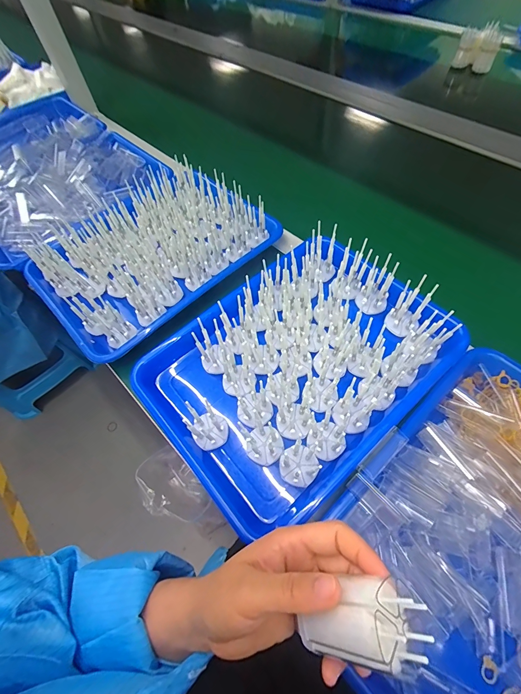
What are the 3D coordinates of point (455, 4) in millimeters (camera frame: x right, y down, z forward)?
(695, -1224, 1126)

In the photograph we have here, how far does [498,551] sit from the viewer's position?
0.27 metres

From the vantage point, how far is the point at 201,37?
1.07 meters

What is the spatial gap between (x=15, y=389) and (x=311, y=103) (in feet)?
5.20

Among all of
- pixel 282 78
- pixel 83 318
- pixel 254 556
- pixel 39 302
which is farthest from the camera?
pixel 282 78

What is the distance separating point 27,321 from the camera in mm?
1023

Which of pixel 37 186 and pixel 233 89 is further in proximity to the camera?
pixel 233 89

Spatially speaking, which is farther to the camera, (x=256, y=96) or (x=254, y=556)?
(x=256, y=96)

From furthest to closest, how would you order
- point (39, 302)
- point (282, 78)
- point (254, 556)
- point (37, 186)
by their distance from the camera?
point (282, 78), point (39, 302), point (37, 186), point (254, 556)

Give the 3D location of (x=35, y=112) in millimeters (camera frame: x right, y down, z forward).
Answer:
(-523, -545, 731)

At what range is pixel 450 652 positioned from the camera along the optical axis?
25.0 centimetres

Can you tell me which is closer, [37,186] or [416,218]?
[37,186]

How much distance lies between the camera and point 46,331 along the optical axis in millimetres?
1093

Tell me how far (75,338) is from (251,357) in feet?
0.73

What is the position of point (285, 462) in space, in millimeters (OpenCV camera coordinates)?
(26, 117, 318)

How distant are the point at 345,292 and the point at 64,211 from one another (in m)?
0.50

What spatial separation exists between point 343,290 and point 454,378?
0.17 meters

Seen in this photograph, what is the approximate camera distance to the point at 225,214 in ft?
1.64

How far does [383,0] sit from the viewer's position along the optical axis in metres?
1.03

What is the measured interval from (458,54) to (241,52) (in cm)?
75.5

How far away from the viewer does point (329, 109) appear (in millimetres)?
1301

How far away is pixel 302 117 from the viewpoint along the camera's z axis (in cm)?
130.7

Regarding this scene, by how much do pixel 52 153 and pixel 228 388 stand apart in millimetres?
571
